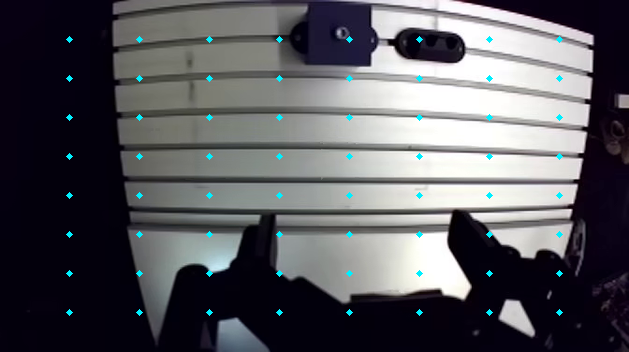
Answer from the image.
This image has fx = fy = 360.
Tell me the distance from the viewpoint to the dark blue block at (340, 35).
15.4 inches

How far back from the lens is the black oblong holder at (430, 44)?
17.1 inches

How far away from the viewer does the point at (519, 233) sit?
21.2 inches

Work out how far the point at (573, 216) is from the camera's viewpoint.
21.9 inches

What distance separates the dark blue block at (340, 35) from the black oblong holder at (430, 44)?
5.3 inches

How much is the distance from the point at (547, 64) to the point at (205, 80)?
21.4 inches

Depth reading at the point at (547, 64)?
18.5 inches

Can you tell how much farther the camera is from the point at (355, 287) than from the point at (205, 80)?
3.6 inches

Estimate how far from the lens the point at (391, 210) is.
21.2 inches

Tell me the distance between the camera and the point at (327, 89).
18.9 inches

